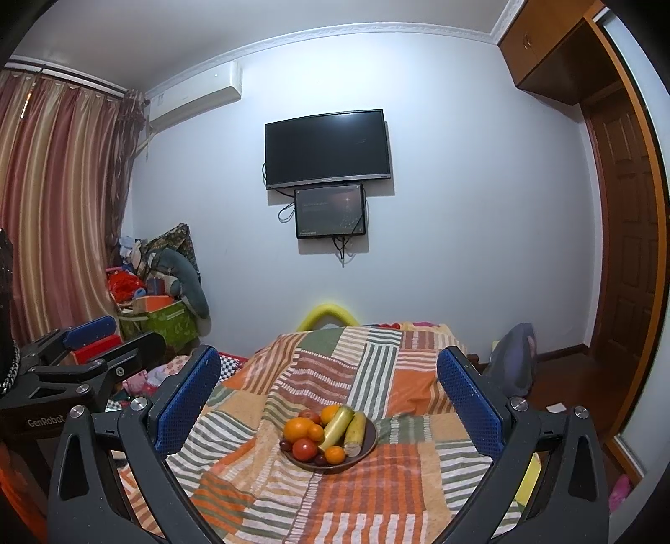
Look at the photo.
[request] From where the camera stands, is pixel (343, 207) or pixel (216, 319) closer?
(A) pixel (216, 319) (B) pixel (343, 207)
[reply] B
[request] how far away is pixel (529, 147) from pixel (323, 401)
(A) 3.36 meters (B) 5.98 meters (C) 1.89 meters (D) 1.07 meters
[reply] C
[request] Would pixel (317, 191) be more than 0.7 meters from the camera in this shot?
(A) Yes (B) No
[reply] A
[request] how far away is pixel (341, 265) from pixel (317, 191)
(A) 0.25 meters (B) 0.81 meters (C) 0.45 meters
[reply] C
[request] distance from pixel (343, 207) to pixel (541, 191)?
(A) 2.46 meters (B) 1.35 meters
[reply] B
